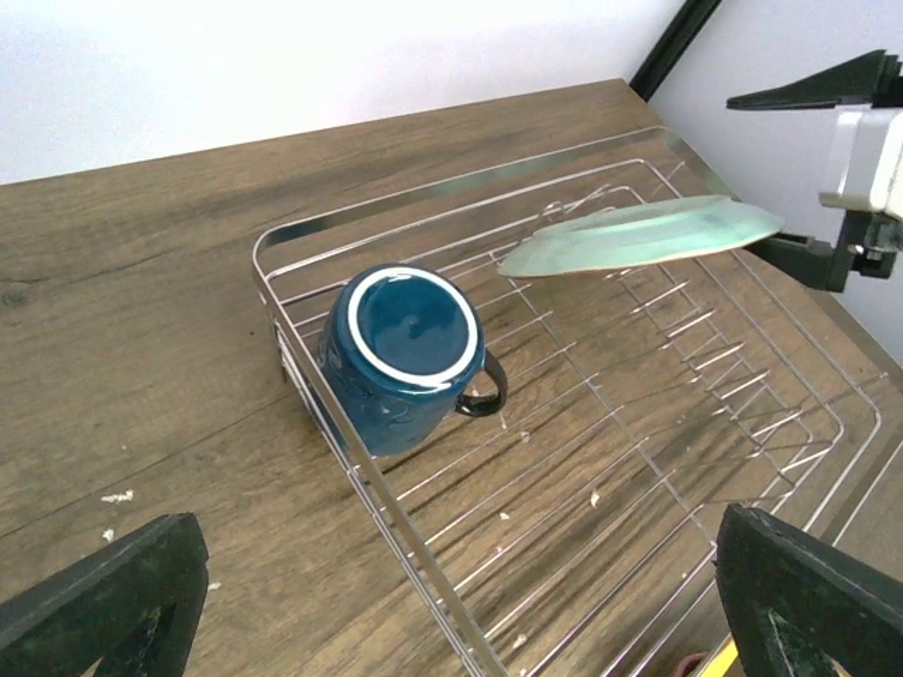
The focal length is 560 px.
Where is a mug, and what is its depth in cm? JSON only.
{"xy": [408, 353], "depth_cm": 27.8}
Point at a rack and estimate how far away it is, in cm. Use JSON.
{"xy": [423, 553], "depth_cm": 23.2}
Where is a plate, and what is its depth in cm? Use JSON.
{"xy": [642, 237], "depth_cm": 33.4}
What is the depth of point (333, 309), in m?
0.278
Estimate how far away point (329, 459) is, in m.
0.351
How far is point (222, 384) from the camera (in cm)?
35.2
